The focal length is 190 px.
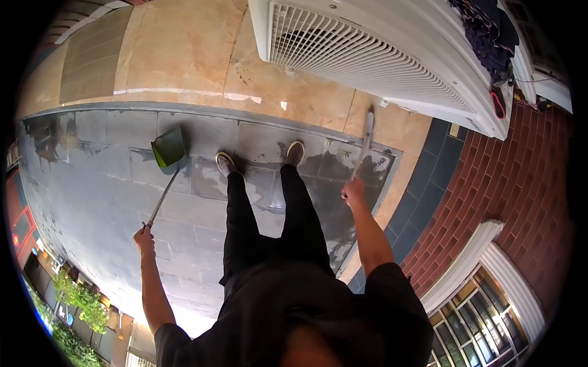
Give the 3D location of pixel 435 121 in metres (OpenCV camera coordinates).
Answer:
(1.185, -0.496, 1.205)

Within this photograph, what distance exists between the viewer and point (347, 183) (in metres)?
0.645

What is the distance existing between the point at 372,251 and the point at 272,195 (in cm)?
97.6

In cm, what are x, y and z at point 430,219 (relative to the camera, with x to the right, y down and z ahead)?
(103.2, 29.8, 113.3)

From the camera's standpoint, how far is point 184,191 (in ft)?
3.915

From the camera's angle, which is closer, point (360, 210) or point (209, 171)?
point (360, 210)

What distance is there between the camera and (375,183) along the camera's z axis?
4.684 feet

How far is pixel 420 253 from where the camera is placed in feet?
3.774

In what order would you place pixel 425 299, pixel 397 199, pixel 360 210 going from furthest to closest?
pixel 397 199 → pixel 425 299 → pixel 360 210

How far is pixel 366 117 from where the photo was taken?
1.123m

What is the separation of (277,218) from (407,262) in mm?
1161

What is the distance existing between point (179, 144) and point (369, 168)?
1.317m

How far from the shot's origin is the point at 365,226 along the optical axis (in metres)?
0.503

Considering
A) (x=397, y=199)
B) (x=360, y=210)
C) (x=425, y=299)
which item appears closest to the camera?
(x=360, y=210)

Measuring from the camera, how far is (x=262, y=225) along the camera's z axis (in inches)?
55.20

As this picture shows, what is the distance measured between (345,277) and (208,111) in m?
2.011

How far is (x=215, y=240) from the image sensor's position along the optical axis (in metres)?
1.501

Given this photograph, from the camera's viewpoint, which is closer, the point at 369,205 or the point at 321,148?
the point at 321,148

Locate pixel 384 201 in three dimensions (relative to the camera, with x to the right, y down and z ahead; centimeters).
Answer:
(76.9, 18.2, 147.2)

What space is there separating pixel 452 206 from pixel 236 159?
1533 millimetres

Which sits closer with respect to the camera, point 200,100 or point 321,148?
point 200,100

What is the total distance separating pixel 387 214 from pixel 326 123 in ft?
3.255

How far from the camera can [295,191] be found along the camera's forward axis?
82.0 centimetres
